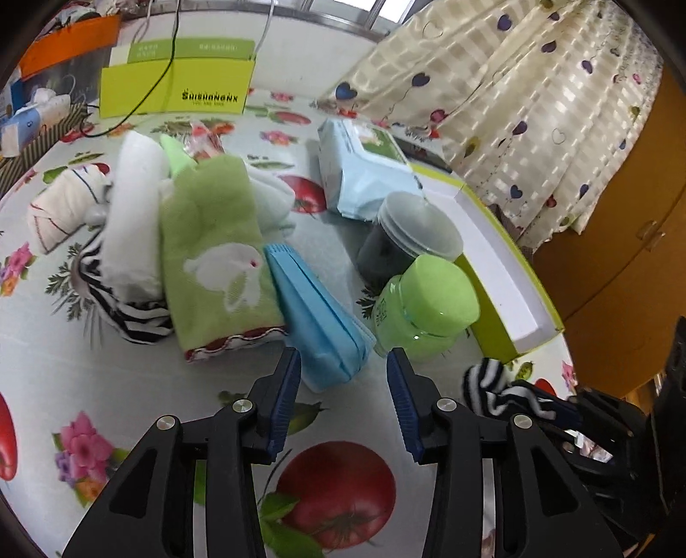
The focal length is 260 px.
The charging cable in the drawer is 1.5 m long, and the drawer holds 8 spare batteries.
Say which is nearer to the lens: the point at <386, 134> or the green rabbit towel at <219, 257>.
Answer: Should be the green rabbit towel at <219, 257>.
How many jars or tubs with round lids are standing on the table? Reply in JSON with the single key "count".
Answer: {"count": 2}
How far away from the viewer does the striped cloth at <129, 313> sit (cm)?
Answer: That's 11 centimeters.
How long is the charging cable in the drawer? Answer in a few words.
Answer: 1.5 m
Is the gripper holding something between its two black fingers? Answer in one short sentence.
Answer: No, there is nothing held between the fingers.
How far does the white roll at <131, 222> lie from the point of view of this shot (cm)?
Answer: Roughly 10 centimeters from the viewpoint.
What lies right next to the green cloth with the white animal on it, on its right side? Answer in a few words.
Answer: A folded light blue item
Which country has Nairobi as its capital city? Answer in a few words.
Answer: Kenya
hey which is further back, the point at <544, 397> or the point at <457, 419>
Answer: The point at <544, 397> is further.
